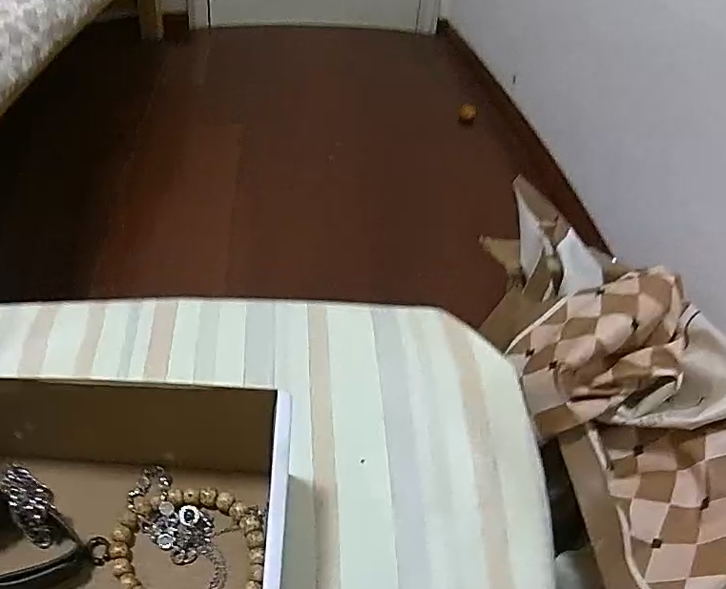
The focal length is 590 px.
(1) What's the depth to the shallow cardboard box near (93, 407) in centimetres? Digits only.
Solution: 24.4
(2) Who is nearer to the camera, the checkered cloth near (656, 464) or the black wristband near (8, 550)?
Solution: black wristband
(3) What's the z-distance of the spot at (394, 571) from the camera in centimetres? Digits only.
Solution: 25.7
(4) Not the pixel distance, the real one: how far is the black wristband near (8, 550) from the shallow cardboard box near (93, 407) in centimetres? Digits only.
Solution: 9.1
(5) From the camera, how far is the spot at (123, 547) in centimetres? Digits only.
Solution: 24.1
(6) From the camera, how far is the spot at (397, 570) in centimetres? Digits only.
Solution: 25.7
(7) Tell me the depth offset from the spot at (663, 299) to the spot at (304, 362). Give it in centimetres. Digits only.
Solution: -31.0
